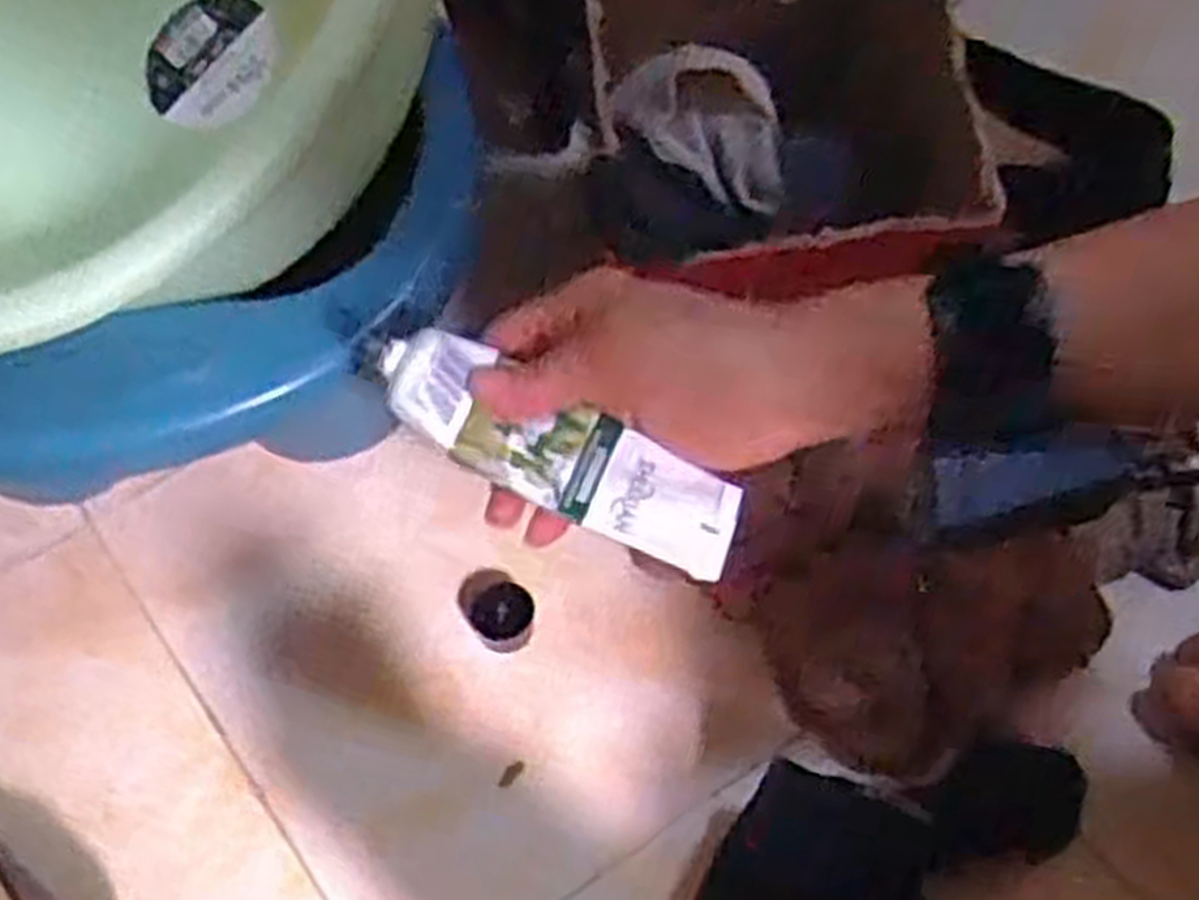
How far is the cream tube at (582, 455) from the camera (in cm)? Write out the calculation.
Edge pixels: (378, 355), (730, 552)
Physical size ≈ 14.3 cm
Size in the image = √((730 - 378)² + (552 - 355)²) = 403 px
Focal length ≈ 1240 px
Depth = focal length · physical size / size in the image = 1240 · 14.3 / 403 = 44.0 cm
